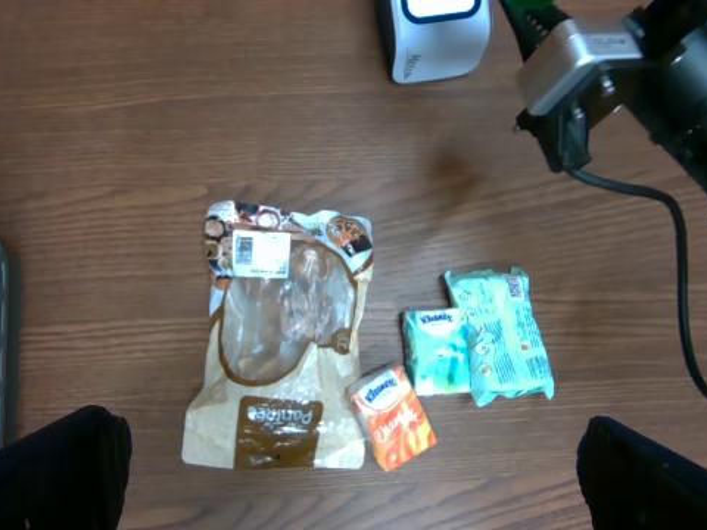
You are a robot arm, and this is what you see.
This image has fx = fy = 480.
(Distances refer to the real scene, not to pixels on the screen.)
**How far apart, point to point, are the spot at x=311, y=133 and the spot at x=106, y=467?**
406 millimeters

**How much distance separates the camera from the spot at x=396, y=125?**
471 millimeters

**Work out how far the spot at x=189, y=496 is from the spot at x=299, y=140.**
336 millimeters

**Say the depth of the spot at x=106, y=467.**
94 millimeters

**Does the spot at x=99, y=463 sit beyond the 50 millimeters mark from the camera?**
Yes

